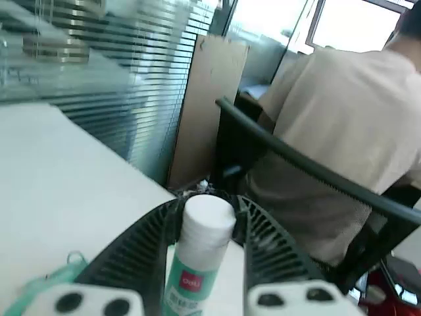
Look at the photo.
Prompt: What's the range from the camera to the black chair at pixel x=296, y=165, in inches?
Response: 23.0 in

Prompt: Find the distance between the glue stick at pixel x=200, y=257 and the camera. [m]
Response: 0.127 m

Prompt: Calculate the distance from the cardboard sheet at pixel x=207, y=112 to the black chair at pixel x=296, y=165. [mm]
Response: 870 mm

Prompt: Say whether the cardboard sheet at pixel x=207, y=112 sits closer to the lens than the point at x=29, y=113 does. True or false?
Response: false

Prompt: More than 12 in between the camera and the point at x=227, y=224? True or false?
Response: false

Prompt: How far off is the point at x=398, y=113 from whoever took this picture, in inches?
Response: 29.8 in

